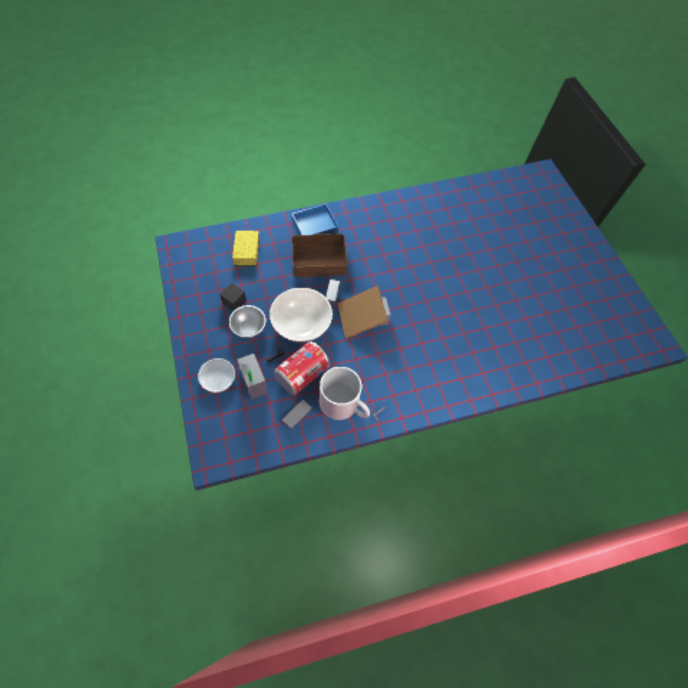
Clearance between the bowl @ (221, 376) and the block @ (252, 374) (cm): 1.2
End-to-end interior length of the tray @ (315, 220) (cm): 9.9
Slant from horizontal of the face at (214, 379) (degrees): 1
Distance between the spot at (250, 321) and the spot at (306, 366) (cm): 21.7
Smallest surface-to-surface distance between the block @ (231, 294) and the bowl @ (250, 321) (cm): 1.3
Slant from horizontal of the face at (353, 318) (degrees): 31
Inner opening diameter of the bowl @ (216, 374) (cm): 8.0
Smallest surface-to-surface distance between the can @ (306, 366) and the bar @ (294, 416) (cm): 2.0
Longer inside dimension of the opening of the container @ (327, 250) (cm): 13.5
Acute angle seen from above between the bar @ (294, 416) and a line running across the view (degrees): 48
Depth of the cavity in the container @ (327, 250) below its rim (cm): 4.2
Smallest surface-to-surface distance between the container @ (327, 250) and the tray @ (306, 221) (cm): 1.2
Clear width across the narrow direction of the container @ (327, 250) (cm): 9.9
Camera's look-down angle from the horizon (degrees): 62
